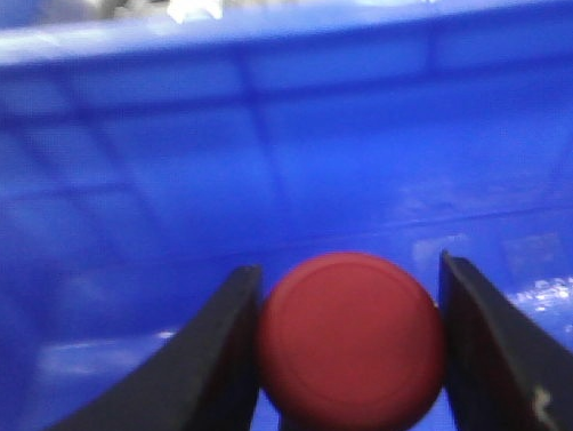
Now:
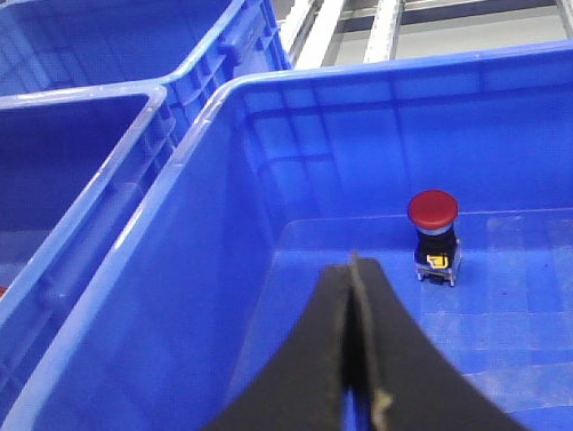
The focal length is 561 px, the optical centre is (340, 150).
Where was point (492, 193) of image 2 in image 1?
[422, 207]
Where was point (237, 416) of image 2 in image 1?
on the gripper
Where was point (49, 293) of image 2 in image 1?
out of view
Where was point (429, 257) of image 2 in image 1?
hidden
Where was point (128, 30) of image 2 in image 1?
out of view
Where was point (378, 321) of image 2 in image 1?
on the gripper
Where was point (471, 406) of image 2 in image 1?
on the gripper
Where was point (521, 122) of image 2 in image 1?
[490, 115]
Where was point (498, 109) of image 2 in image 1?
[454, 97]
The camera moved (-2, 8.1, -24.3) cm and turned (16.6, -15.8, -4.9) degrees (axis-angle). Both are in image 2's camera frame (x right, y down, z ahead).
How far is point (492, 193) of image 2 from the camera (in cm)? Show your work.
Match in image 1: (422, 207)
Lens distortion: small
With the camera's turn undone = (422, 207) rotated by (-16.6, 15.8, 4.9) degrees = (592, 411)
Disparity in y = 411 − 193 = 218 px
Pixels from centre = 411 − 150 = 261 px
Depth = (focal length × move down − pixels from centre × move ahead) / disparity = (561 × 8.1 − 261 × (-24.3)) / 218 = (4544.1 − (-6342.3)) / 218 = 10886.4 / 218 = 49.9 cm
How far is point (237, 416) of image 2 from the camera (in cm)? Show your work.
Match in image 1: it moves with the camera, so can't triangulate
Depth ≈ 6.5 cm
